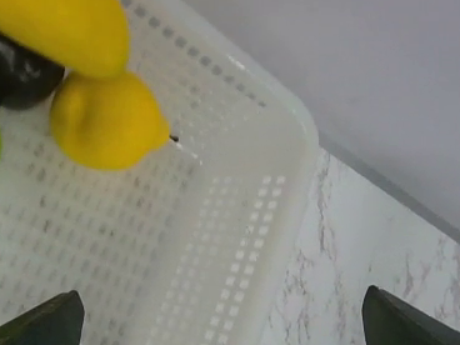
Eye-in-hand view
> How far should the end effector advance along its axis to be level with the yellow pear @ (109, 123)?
17.6 cm along the approach axis.
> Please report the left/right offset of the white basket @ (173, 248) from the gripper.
I'd say 4.2 cm to the left.
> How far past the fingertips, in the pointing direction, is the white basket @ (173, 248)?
17.4 cm forward.
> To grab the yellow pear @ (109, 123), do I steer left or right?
Left.
